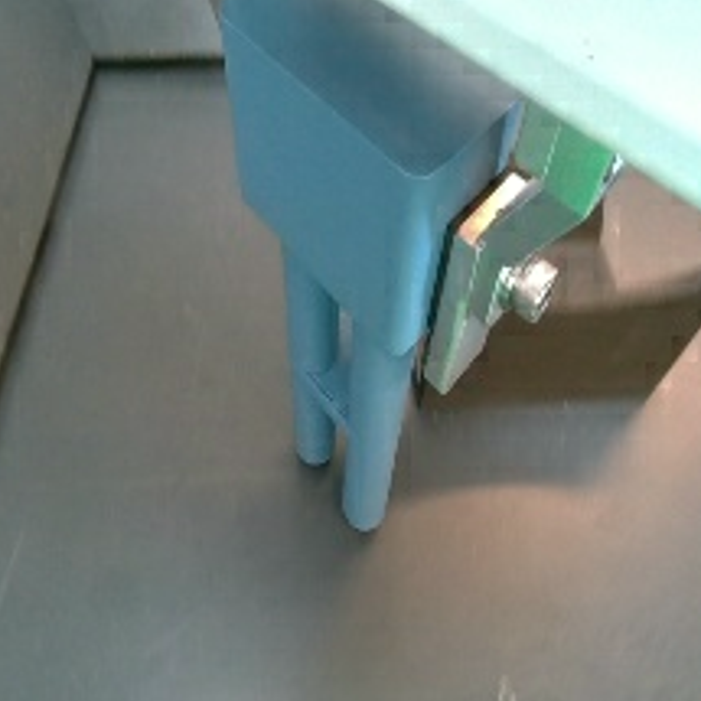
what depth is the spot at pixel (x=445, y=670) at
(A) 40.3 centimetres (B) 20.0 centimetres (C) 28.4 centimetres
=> (B)
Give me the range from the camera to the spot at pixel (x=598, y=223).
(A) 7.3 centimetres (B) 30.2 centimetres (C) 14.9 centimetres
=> (B)
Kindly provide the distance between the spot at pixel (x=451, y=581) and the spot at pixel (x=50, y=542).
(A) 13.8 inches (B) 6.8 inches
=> (B)
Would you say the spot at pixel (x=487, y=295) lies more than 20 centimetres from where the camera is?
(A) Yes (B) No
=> (B)
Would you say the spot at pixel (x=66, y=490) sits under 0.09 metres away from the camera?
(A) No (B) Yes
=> (A)
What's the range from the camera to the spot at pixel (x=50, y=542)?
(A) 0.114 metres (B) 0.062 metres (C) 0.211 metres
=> (C)
